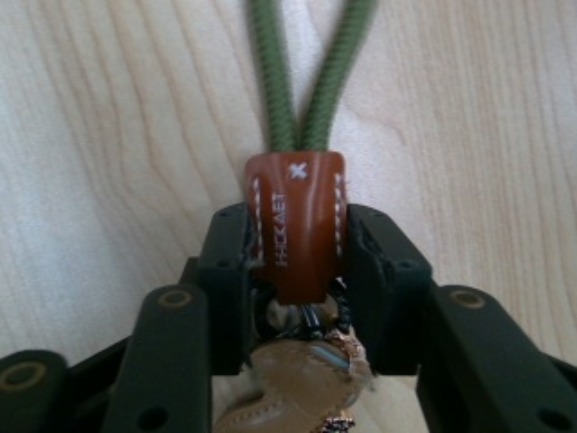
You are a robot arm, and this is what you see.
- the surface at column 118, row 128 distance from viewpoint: 9.9 cm
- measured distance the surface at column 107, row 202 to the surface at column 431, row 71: 9.4 cm
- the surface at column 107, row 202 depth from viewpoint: 10.2 cm
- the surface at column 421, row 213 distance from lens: 11.5 cm
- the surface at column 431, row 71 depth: 10.8 cm
